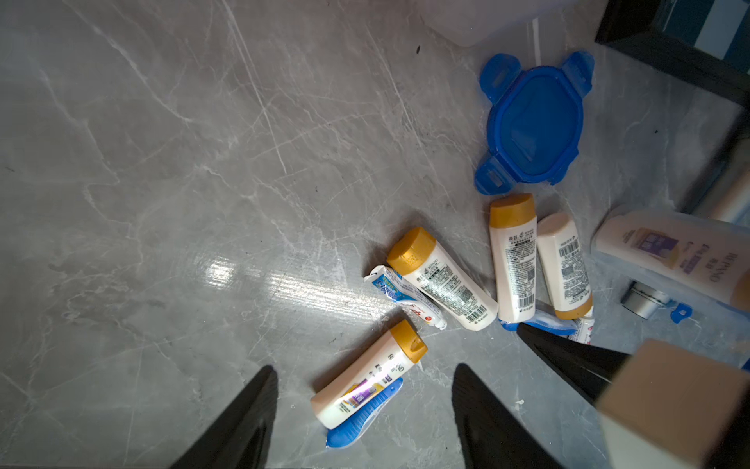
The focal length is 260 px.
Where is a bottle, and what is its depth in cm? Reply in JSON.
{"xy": [420, 259], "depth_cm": 21.6}
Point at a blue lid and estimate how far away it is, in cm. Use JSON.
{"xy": [535, 122], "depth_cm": 21.8}
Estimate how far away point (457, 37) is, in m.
0.193
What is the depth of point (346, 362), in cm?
26.4
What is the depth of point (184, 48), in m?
0.160
